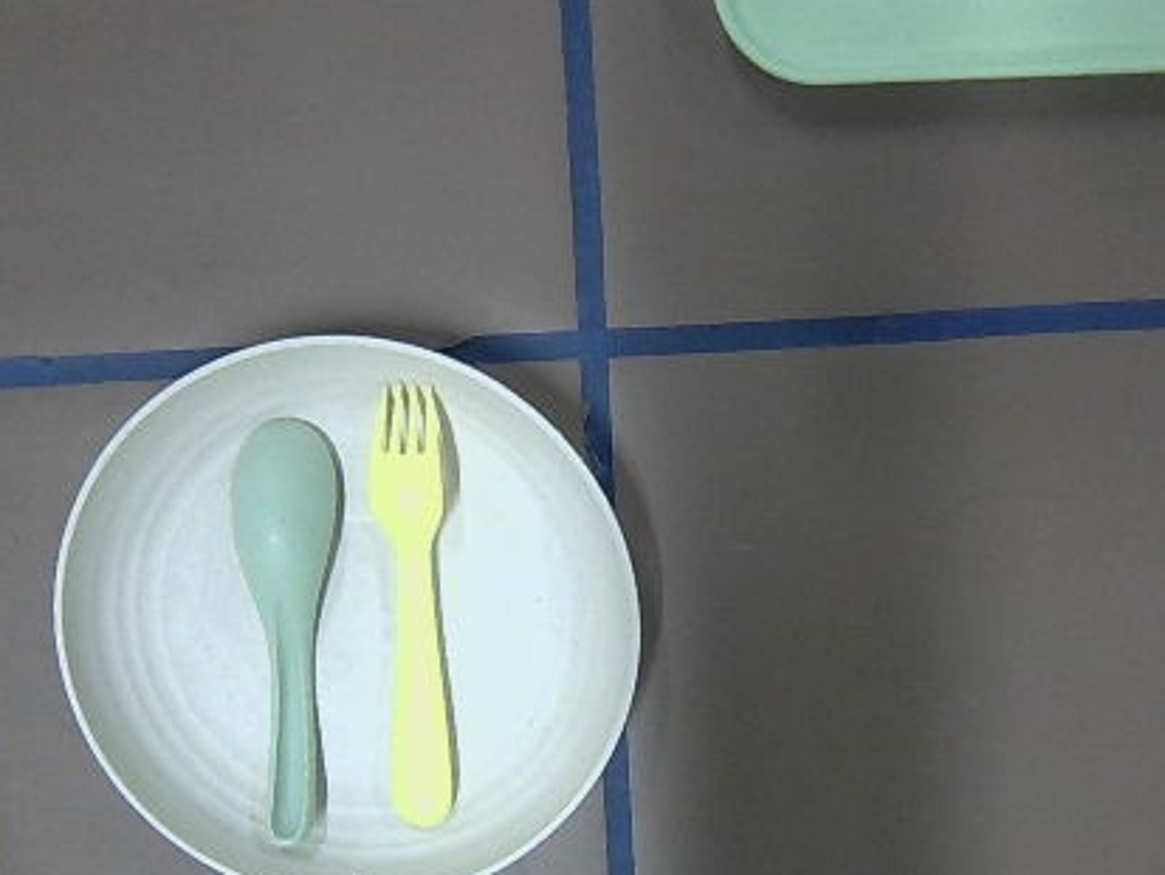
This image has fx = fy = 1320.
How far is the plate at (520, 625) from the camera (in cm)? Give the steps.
True span ~ 20.3 cm
Edge pixels: (55, 620), (638, 620)
Span in the image = 638 - 55 = 583 px
Depth = focal length * true span / span in the image = 1320 * 20.3 / 583 = 46.0 cm
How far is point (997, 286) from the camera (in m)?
0.450
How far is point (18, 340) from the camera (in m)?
0.454
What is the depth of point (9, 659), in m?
0.480
